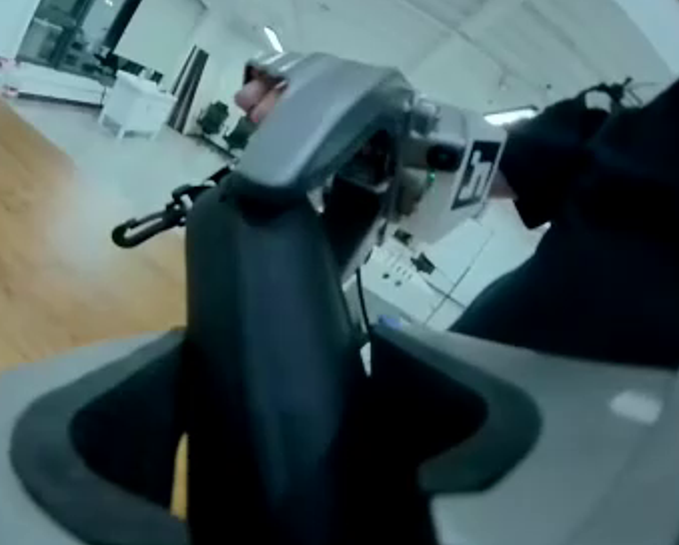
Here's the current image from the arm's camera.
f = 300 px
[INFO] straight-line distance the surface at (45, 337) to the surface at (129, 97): 3.80 m
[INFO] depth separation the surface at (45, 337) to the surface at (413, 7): 1.59 m
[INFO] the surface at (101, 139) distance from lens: 2.47 m
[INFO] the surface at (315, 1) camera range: 2.37 m
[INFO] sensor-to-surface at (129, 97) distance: 2.56 m
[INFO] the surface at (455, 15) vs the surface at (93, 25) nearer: the surface at (455, 15)
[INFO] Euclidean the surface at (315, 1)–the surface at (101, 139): 2.94 m
